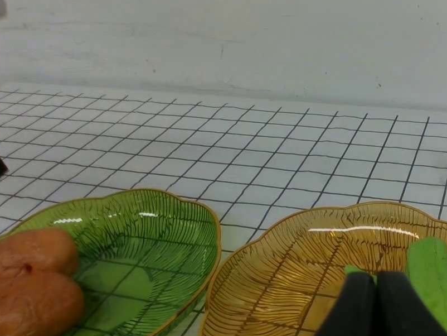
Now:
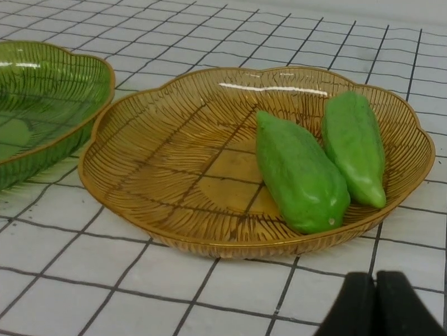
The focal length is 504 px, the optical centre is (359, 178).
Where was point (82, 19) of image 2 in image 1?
[183, 139]
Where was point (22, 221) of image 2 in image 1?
out of view
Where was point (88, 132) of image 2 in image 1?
[202, 299]
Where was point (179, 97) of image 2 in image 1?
[274, 243]
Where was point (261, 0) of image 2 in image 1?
[339, 101]
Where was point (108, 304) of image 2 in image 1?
out of view
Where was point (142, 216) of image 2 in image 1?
out of view
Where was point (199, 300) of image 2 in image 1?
out of view
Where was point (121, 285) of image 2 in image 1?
out of view
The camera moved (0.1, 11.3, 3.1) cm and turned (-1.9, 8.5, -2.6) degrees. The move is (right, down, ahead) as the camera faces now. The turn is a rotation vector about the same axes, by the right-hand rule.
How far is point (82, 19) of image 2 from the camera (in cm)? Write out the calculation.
Match in image 1: (183, 139)
Lens distortion: small
Corrected for the turn = (183, 139) rotated by (1.9, -8.5, 2.6) degrees = (96, 109)
Shift in y = 109 − 19 = 90 px
Pixels from centre = 109 − 178 = -69 px
Depth = (focal length × move down − pixels from centre × move ahead) ÷ shift = (504 × 11.3 − (-69) × 3.1) ÷ 90 = (5695.2 − (-213.9)) ÷ 90 = 5909.1 ÷ 90 = 65.7 cm
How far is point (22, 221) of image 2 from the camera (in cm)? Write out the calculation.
Match in image 1: out of view, so can't triangulate
Estimated depth ≈ 33.5 cm
